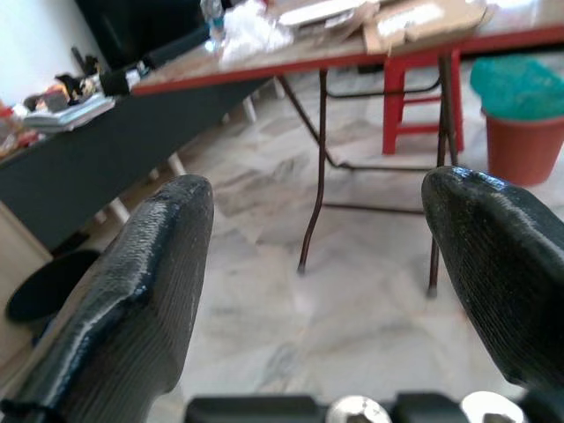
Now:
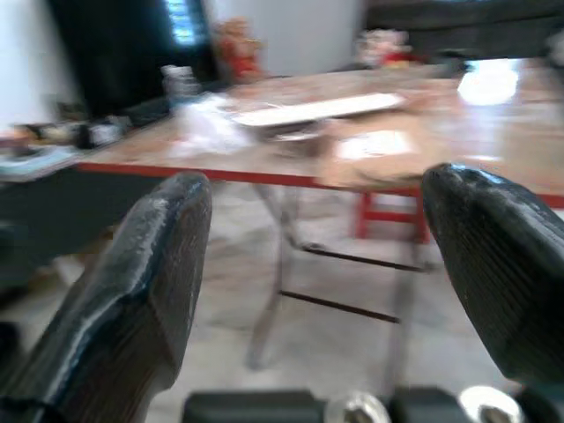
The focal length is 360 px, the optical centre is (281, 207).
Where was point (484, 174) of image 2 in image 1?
on the gripper
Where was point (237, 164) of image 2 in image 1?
[284, 57]
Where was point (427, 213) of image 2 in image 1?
on the gripper
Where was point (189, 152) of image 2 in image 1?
[234, 57]
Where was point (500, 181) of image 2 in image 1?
on the gripper
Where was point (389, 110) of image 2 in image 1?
out of view
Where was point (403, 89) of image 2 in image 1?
out of view
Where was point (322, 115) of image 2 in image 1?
[357, 5]
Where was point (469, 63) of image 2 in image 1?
out of view
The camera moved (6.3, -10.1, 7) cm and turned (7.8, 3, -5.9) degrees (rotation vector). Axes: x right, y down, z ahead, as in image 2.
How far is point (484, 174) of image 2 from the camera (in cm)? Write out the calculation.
Match in image 1: it moves with the camera, so can't triangulate
Depth ≈ 7.9 cm
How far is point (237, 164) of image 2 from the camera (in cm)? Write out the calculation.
Match in image 1: (284, 57)
Lens distortion: small
Without the rotation = (284, 57) rotated by (-7.8, -3, 5.9) degrees = (278, 112)
Disparity in y = 112 − 164 = -52 px
Pixels from centre = 112 − 207 = -95 px
Depth = (focal length × move down − pixels from centre × move ahead) / disparity = (360 × (-10.1) − (-95) × 7) / (-52) = (-3636 − (-665)) / (-52) = -2971 / (-52) = 57.1 cm
